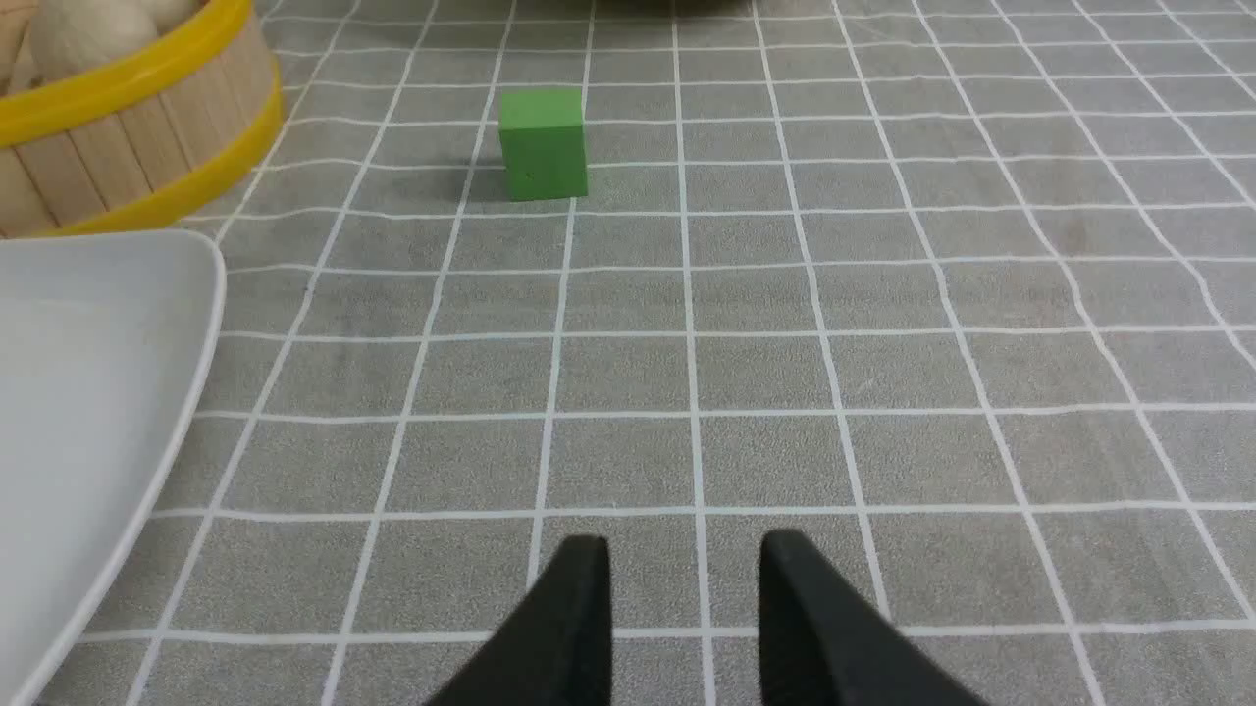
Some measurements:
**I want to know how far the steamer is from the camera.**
Estimated at 34.3 centimetres.

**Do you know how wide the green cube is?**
The green cube: about 3.4 centimetres.

